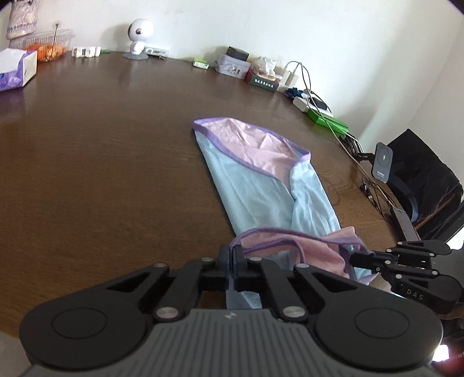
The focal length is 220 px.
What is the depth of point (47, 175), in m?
0.172
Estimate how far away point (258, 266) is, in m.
0.098
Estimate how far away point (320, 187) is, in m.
0.343
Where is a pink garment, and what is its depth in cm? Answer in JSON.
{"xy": [253, 146], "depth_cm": 35.6}
